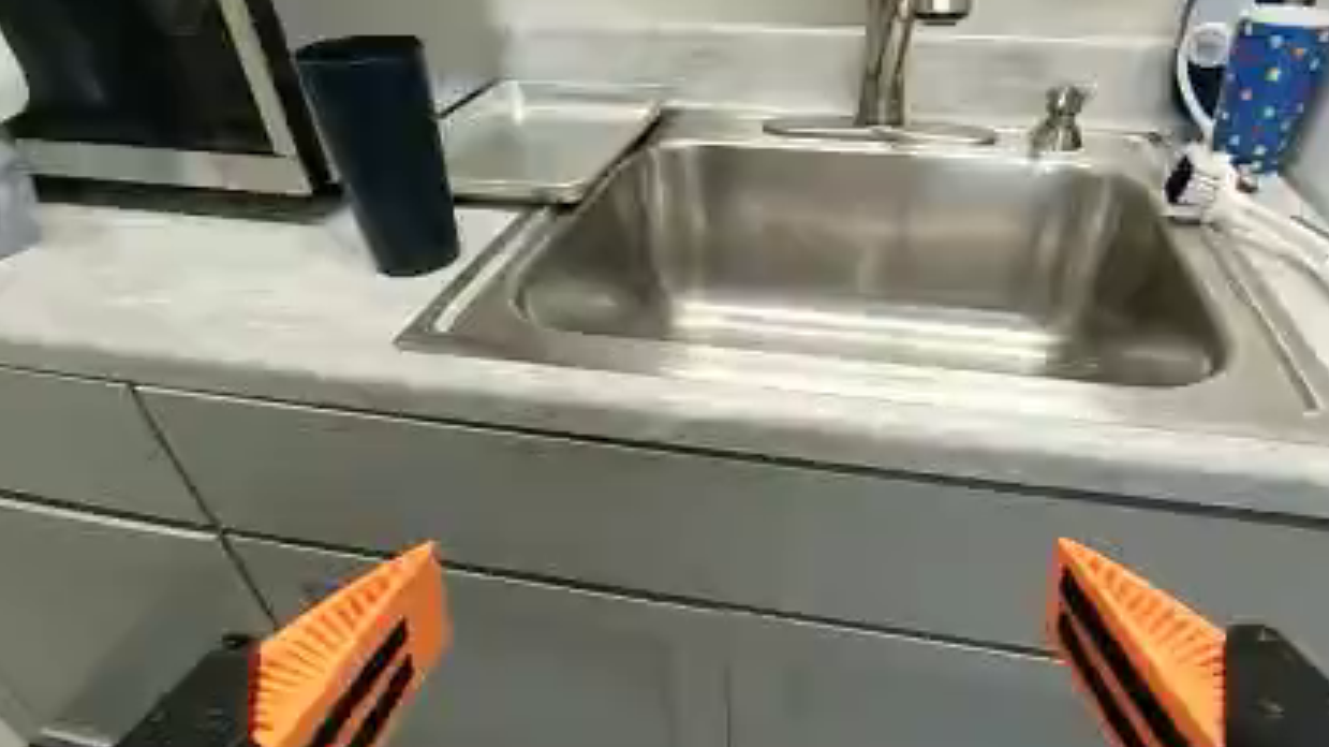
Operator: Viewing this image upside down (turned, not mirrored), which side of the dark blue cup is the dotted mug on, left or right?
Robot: left
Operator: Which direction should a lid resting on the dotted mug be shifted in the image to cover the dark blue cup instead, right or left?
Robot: left
